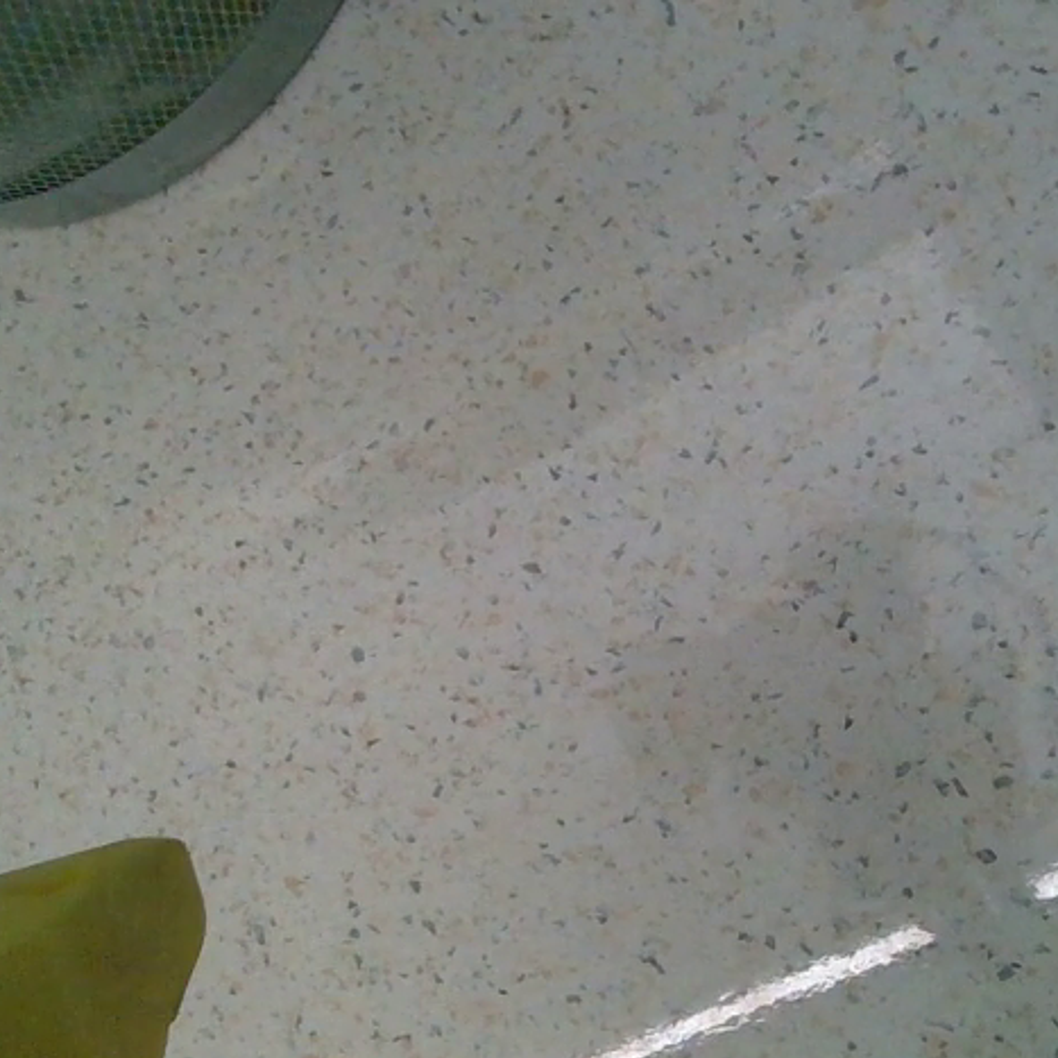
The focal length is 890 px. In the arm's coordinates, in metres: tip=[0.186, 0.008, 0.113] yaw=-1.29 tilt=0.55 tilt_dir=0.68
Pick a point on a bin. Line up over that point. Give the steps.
Bin: at (75, 103)
Where the gripper would land: (745, 730)
Error right in the picture ≈ -0.143 m
Error up in the picture ≈ 0.141 m
Picture right, in the arm's axes = (cos(yaw), sin(yaw)) = (cos(-1.29), sin(-1.29)) = (0.277, -0.961)
Picture up, in the arm's axes = (-sin(yaw), cos(yaw)) = (0.961, 0.277)
Move = error right × picture right + error up × picture up = -0.143 × (0.277, -0.961) + 0.141 × (0.961, 0.277) = (0.096, 0.176) m
Target = tip + move = (0.186, 0.008) + (0.096, 0.176) = (0.282, 0.184) m
Length of the move = √(0.096² + 0.176²) = 0.200 m
Lined up before the move (within 0.02 m)? 0.200 ≥ 0.02, so no
